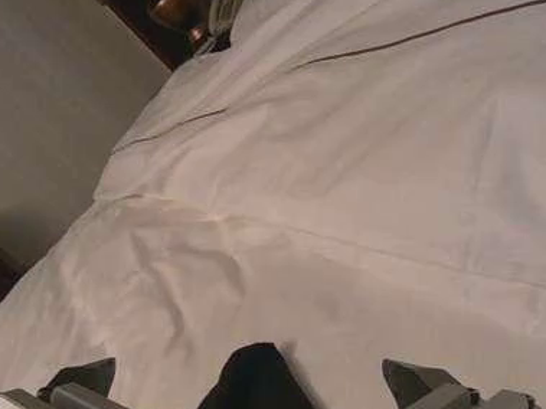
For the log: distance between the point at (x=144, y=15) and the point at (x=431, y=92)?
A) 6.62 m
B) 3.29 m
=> B) 3.29 m
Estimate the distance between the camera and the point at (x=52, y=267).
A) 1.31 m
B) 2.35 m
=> A) 1.31 m
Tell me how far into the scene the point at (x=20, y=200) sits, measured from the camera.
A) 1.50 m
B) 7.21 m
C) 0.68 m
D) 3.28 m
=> D) 3.28 m
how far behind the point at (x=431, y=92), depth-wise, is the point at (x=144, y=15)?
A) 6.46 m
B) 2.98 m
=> B) 2.98 m
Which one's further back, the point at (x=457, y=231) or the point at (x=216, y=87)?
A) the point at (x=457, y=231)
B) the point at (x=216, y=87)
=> B) the point at (x=216, y=87)
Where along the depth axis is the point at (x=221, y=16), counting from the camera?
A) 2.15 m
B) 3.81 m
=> A) 2.15 m
